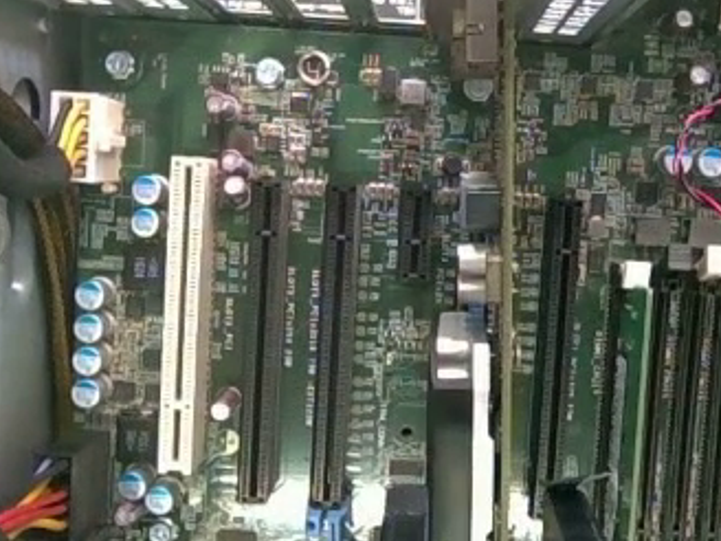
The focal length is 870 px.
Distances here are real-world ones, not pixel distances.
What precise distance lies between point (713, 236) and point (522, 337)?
0.061 m

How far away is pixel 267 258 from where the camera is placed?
0.246 metres

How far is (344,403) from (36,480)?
0.267 feet

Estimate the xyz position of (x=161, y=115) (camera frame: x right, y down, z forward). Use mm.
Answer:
(-55, -44, 248)

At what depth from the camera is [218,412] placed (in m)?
0.244

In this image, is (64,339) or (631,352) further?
(64,339)

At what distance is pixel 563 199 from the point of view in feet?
0.776

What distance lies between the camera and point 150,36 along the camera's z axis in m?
0.246

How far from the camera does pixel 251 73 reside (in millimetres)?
245

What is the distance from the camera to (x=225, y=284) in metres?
0.250

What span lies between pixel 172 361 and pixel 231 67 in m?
0.083

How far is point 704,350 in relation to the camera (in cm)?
23.9

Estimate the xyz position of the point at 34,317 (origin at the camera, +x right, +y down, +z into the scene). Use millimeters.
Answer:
(-89, 13, 248)

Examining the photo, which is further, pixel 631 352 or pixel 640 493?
pixel 640 493

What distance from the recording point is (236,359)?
0.824ft

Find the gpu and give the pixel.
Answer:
[506,339]

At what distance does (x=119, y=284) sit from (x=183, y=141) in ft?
0.145
